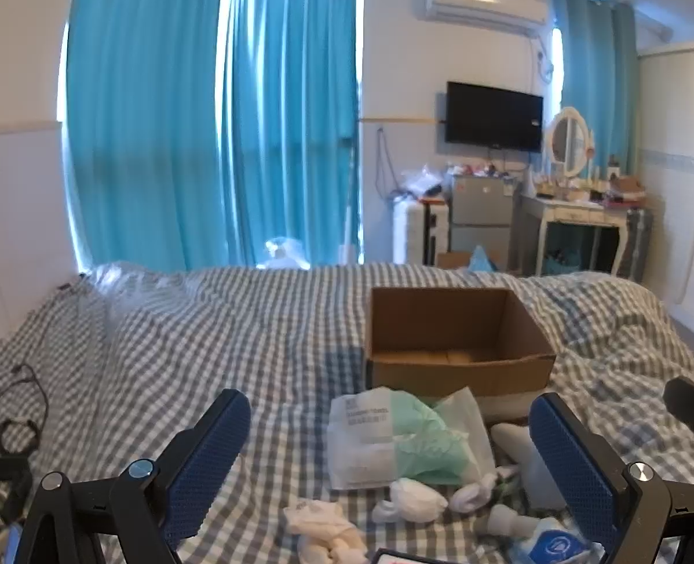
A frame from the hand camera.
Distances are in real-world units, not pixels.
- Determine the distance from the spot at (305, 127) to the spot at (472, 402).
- 2.305 m
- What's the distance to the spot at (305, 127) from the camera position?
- 2.265 m
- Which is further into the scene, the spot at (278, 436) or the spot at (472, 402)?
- the spot at (278, 436)
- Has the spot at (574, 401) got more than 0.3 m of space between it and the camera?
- yes
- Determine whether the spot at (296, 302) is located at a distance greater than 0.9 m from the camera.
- no
